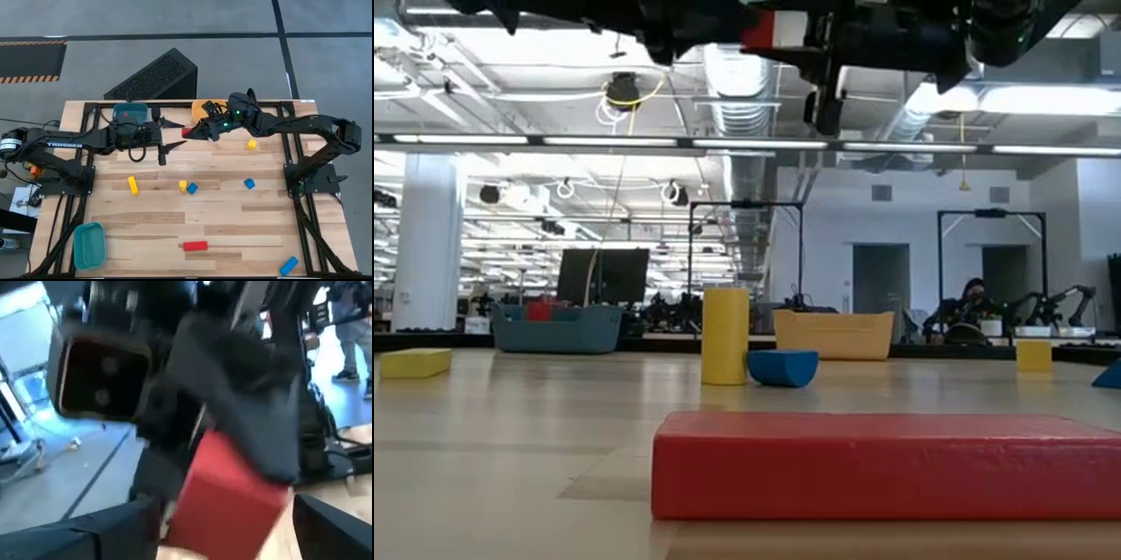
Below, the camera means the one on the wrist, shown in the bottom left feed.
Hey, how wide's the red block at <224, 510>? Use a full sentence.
In reality, the red block at <224, 510> is 3.0 cm wide.
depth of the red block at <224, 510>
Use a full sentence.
The red block at <224, 510> has a depth from the camera of 9.7 cm.
